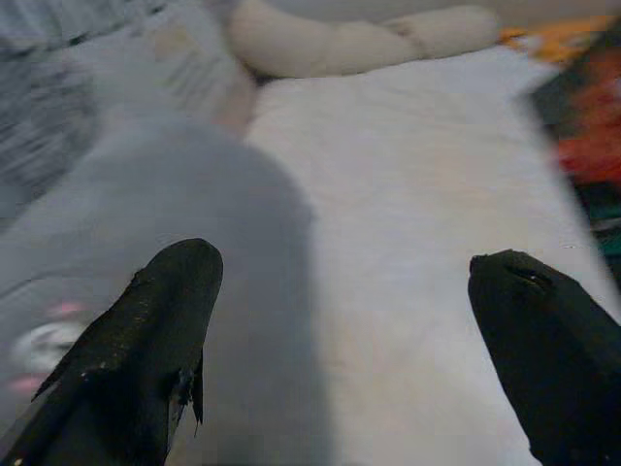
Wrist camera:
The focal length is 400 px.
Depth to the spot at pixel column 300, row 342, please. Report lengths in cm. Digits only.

28.5

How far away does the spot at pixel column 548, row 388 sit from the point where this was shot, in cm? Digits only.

7.0

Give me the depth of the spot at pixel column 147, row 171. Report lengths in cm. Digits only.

27.4

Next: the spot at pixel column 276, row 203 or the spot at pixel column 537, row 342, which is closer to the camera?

spot at pixel column 537, row 342

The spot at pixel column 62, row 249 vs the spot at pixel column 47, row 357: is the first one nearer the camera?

No.

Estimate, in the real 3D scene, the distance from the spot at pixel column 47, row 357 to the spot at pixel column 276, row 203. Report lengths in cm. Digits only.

22.3

